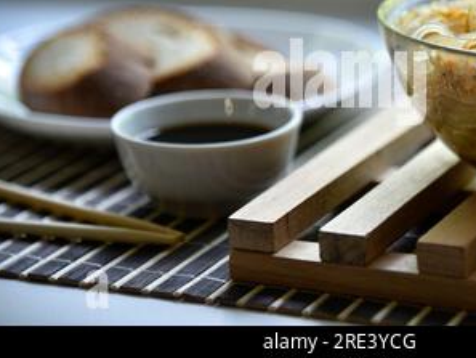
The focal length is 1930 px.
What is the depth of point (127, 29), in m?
0.984
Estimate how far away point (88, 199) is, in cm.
86.6
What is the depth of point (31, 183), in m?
0.885
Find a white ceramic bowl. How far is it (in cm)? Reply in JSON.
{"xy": [207, 162], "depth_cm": 82.8}
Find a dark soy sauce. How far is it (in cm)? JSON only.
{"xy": [205, 132], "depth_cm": 87.4}
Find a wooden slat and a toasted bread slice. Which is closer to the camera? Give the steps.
Wooden slat: at (326, 182), depth ≈ 81.8 cm
Toasted bread slice: at (177, 48), depth ≈ 96.5 cm
Compare the depths: 81.8 < 96.5
Closer to the camera: wooden slat
